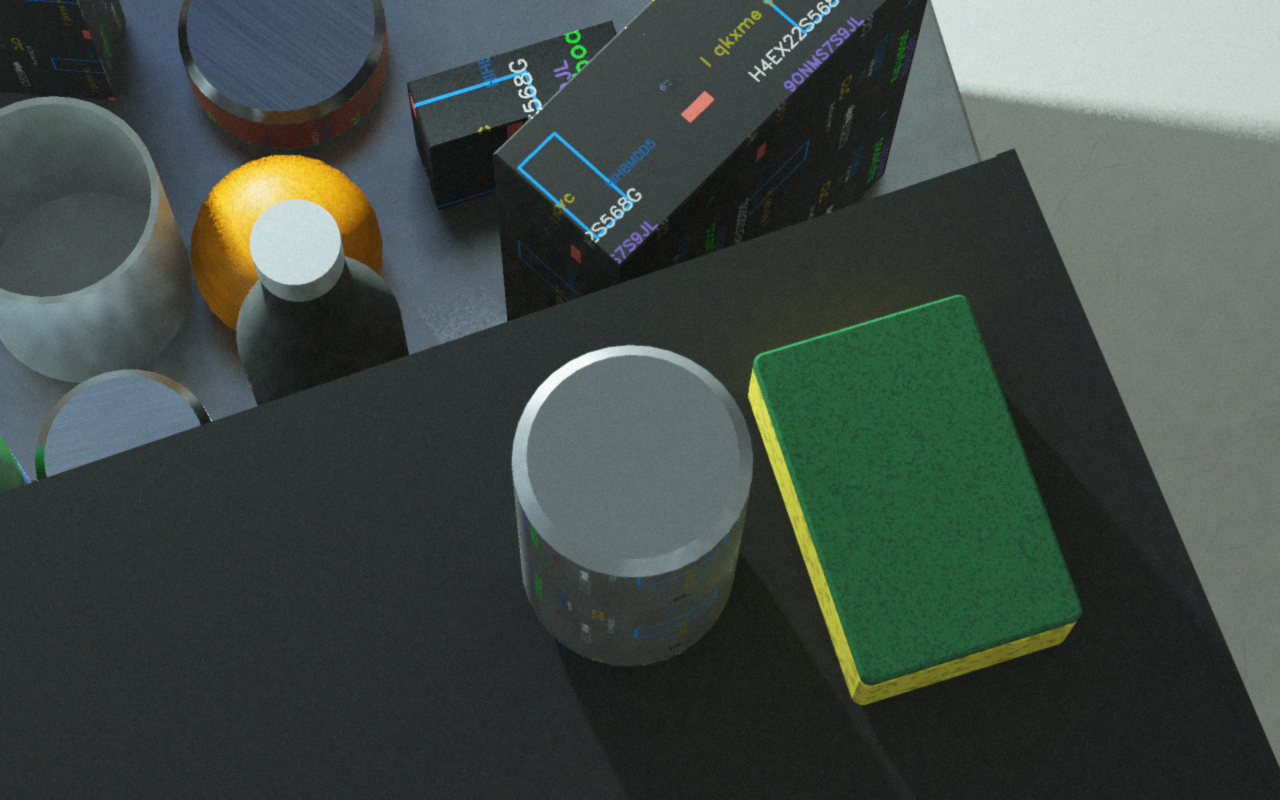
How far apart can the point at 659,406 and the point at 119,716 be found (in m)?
0.21

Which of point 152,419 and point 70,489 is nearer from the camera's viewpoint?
point 70,489

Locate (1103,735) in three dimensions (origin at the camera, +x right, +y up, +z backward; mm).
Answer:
(142, -103, -924)

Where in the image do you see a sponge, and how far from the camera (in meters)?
(912, 499), 0.908 meters

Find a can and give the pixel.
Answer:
(630, 502)

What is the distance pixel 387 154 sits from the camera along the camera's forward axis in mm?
1255

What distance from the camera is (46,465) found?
3.564 ft

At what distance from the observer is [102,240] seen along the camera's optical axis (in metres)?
1.24

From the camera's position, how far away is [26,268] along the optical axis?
1.23 metres

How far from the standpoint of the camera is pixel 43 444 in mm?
1090

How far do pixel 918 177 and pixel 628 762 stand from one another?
0.41m

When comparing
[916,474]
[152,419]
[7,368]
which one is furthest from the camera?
[7,368]

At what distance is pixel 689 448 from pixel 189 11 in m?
0.49

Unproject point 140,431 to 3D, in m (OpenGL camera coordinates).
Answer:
(-0.181, -0.011, -1.091)

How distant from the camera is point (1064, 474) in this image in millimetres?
949

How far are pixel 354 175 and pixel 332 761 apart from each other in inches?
15.40

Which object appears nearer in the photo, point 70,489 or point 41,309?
point 70,489

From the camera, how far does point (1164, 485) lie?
2.08 meters

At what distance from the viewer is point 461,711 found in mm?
924
